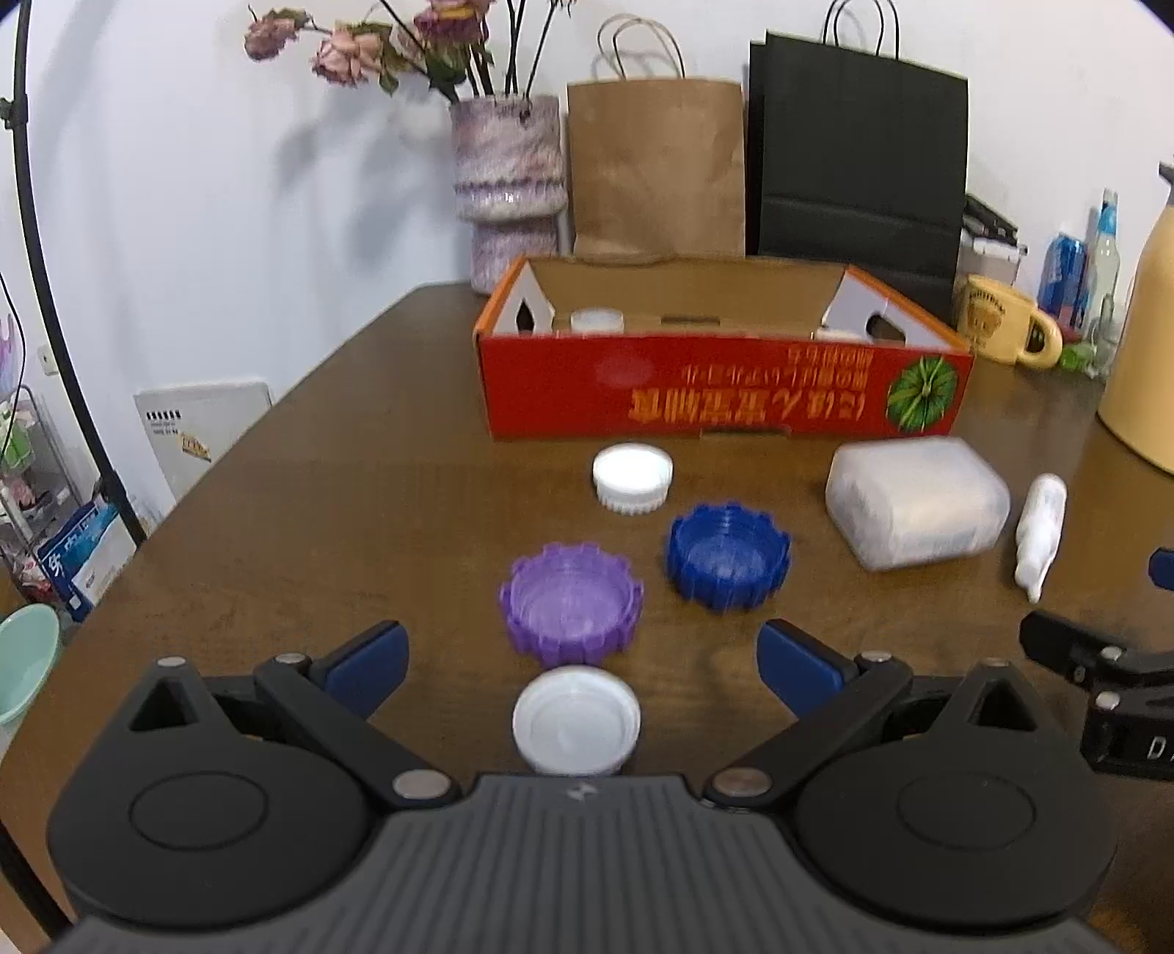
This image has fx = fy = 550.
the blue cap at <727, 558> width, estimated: 0.051 meters
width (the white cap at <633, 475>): 0.039 meters
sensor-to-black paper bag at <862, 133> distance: 0.438 meters
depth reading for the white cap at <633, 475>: 0.274 meters
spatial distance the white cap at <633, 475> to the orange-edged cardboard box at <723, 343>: 0.093 meters
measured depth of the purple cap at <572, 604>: 0.204 meters
